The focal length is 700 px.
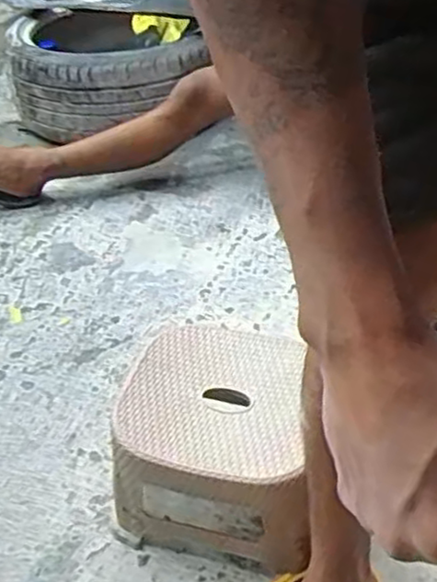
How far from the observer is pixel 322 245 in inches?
11.85

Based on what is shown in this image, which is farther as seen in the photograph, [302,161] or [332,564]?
[332,564]

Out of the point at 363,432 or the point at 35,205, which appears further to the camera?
the point at 35,205

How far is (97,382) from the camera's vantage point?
108.8cm

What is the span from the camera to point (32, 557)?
2.858 feet

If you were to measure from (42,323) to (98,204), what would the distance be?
0.374 m

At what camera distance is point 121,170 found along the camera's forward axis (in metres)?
1.600

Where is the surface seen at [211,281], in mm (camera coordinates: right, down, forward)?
(-14, -17, 1277)

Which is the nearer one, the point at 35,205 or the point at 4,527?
the point at 4,527

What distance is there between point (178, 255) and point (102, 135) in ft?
1.129

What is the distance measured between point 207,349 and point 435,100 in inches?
20.58

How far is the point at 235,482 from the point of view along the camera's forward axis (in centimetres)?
76.3

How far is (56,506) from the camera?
929 mm

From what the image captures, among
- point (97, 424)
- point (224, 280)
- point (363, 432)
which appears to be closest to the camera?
point (363, 432)

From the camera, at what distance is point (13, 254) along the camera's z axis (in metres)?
1.348

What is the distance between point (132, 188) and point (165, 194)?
0.086m

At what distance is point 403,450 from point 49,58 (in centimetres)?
154.9

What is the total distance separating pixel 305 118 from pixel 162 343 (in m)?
0.644

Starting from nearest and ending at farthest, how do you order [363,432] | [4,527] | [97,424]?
[363,432]
[4,527]
[97,424]

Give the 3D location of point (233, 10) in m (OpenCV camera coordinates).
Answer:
(0.007, -0.128, 0.312)

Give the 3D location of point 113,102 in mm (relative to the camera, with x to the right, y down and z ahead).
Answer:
(-234, -422, 1541)

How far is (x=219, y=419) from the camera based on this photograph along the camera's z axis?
0.818 m

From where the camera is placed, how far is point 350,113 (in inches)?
12.28
